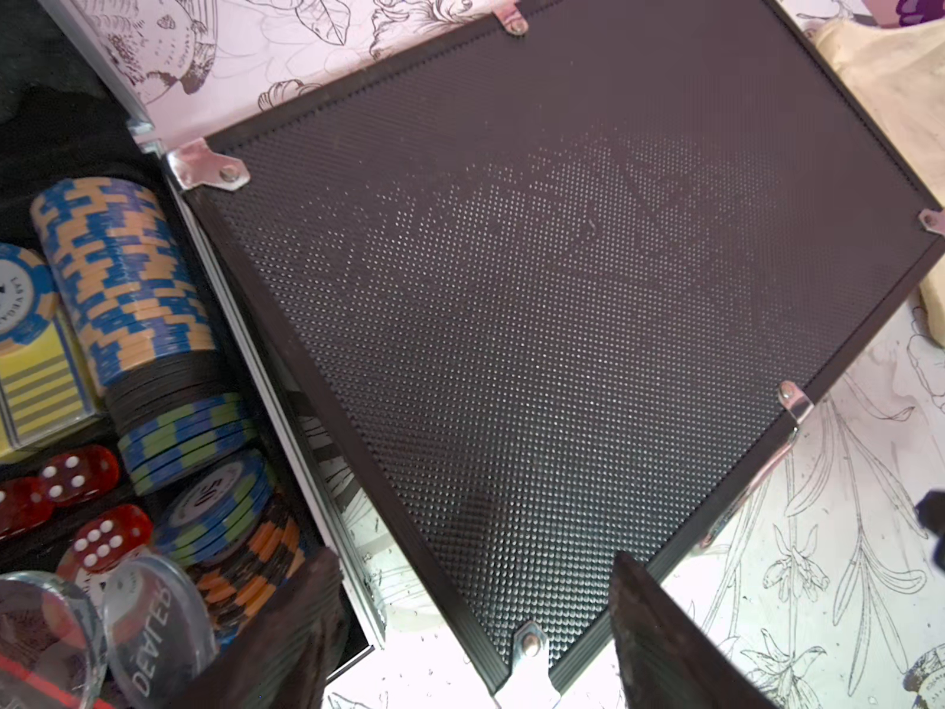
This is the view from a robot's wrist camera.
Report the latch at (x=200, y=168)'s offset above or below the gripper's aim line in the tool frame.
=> up by 78 millimetres
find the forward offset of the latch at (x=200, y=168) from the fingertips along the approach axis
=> 75 millimetres
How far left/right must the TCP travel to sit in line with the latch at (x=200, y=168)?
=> left by 88 millimetres
